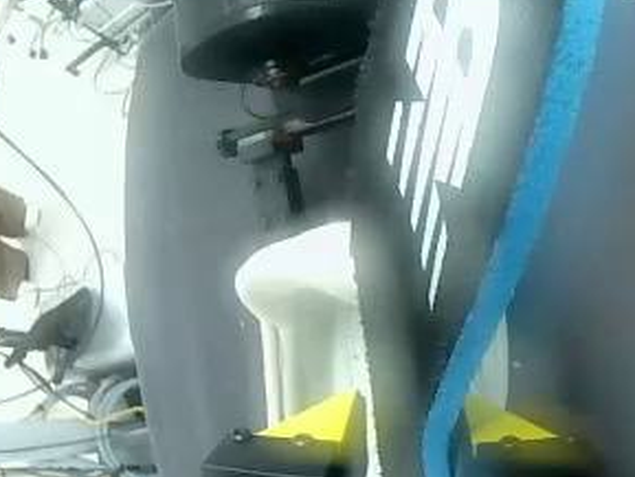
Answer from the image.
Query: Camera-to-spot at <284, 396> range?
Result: 0.168 m.
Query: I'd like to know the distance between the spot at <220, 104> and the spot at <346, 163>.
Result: 0.124 m.
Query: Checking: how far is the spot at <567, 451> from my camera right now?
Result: 0.077 m.
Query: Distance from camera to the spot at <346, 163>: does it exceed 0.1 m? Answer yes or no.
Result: Yes.
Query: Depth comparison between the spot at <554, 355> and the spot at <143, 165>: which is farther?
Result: The spot at <143, 165>.
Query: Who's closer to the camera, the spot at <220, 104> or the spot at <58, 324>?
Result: The spot at <220, 104>.
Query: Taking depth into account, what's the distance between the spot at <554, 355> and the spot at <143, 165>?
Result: 0.324 m.
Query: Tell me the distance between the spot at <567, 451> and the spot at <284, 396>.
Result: 0.112 m.
